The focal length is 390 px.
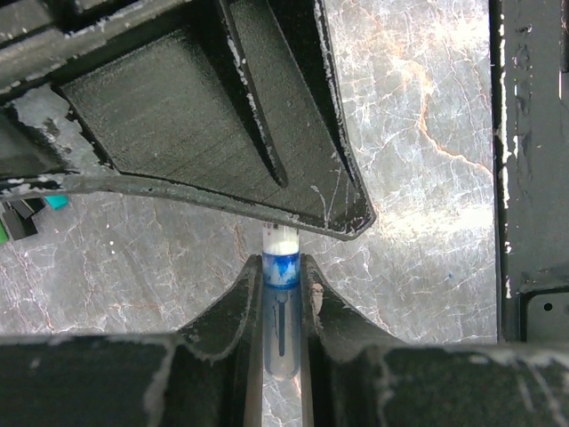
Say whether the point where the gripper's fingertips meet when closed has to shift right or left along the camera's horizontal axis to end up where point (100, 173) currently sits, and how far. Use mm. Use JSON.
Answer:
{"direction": "left", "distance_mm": 33}

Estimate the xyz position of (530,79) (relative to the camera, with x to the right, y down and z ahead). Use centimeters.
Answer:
(17.0, -9.3, 26.2)

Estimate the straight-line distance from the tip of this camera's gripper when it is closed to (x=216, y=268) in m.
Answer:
0.159

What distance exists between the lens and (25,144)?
6.8 centimetres

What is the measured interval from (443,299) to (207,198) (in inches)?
10.04

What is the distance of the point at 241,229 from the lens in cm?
29.2

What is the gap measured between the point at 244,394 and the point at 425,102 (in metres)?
0.253

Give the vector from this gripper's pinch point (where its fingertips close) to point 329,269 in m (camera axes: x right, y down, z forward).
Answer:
(0.035, 0.024, 0.143)

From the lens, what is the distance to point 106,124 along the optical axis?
7.6cm

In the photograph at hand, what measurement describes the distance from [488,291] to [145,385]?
1.010 feet

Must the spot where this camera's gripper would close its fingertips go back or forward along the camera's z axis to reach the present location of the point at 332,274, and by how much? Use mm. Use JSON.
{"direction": "forward", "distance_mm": 144}

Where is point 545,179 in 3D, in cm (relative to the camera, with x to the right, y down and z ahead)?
(18.7, -2.5, 27.1)

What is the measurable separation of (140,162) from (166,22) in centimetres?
2.8

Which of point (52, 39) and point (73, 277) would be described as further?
point (73, 277)

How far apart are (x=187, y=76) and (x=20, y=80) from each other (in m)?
0.033

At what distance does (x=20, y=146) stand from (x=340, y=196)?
0.078 meters

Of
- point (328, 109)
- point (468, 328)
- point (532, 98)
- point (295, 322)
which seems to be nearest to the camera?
point (328, 109)

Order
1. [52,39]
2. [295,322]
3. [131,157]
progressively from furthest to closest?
1. [295,322]
2. [131,157]
3. [52,39]

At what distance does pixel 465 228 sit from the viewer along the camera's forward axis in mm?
281

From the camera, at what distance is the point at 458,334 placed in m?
0.295

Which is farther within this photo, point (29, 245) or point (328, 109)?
point (29, 245)

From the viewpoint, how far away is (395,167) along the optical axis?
0.277 m

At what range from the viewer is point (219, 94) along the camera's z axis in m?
0.088

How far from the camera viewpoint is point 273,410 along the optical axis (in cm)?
31.5

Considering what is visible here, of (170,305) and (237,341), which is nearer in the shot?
(237,341)

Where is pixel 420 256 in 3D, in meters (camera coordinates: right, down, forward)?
(0.102, 0.032, 0.287)

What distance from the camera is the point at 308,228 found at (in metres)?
0.109
